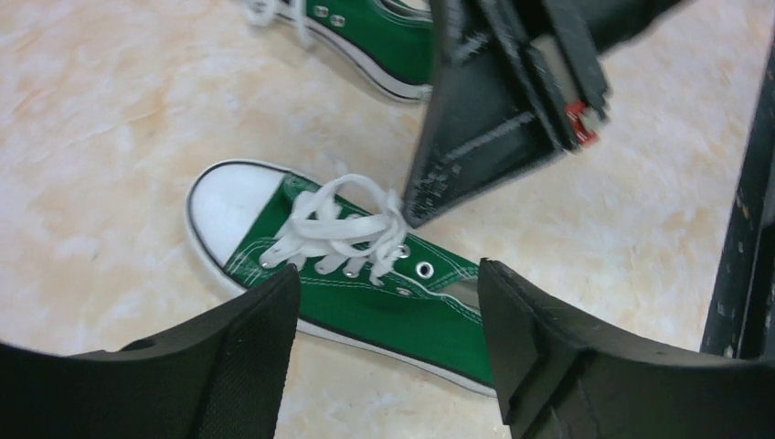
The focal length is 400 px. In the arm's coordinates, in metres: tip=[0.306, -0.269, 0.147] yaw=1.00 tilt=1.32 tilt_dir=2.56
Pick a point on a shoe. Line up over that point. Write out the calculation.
Shoe: at (388, 288)
Spot straight below the gripper: (381, 322)
Error right in the image ≈ 0.004 m
Error up in the image ≈ 0.017 m
Image right, in the arm's axes = (cos(yaw), sin(yaw)) = (cos(1.00), sin(1.00)) = (0.540, 0.841)
Image up, in the arm's axes = (-sin(yaw), cos(yaw)) = (-0.841, 0.540)
Move = error right · image right + error up · image up = 0.004 · (0.540, 0.841) + 0.017 · (-0.841, 0.540) = (-0.012, 0.013) m
Goal = tip + move = (0.306, -0.269) + (-0.012, 0.013) = (0.294, -0.256) m
Length of the move = √((-0.012)² + 0.013²) = 0.018 m
Lined up before the move (within 0.02 m)? 0.018 < 0.02, so yes
